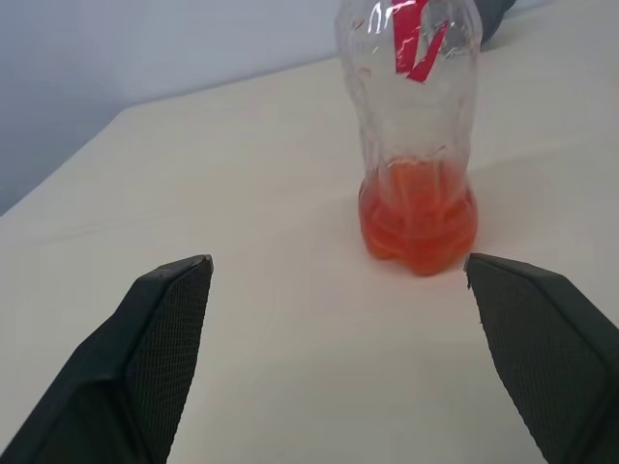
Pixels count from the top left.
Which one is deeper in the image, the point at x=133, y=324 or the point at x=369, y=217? The farther one is the point at x=369, y=217.
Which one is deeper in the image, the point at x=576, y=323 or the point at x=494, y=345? The farther one is the point at x=494, y=345.
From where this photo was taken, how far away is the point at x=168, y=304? It's 7.2 centimeters away.
